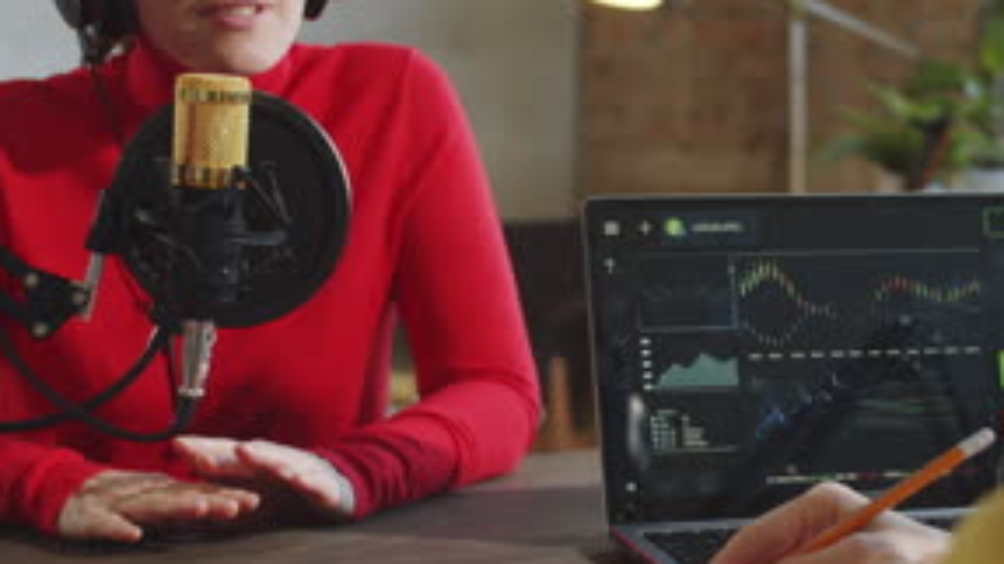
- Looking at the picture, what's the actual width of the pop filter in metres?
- 0.15 metres
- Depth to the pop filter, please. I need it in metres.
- 1.35 metres
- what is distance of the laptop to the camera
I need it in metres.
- 1.53 metres
